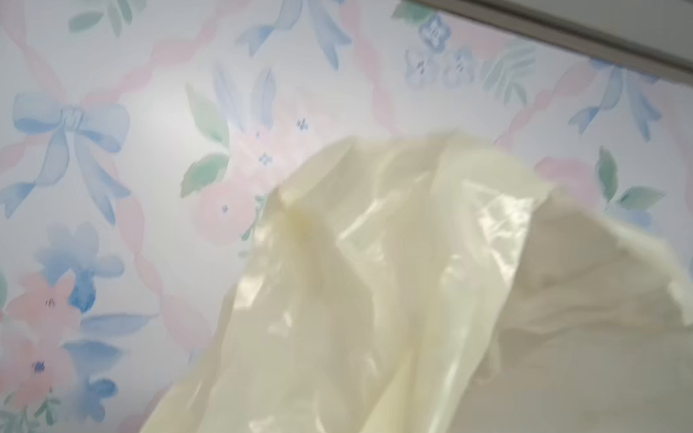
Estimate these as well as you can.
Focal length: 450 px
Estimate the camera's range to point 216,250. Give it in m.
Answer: Approximately 0.61 m.
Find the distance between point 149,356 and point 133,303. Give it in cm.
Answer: Approximately 7 cm.
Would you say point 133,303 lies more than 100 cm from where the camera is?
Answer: No.
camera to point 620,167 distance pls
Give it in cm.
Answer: Approximately 81 cm.
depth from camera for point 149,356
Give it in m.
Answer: Approximately 0.59 m.
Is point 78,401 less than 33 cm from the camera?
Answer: No.
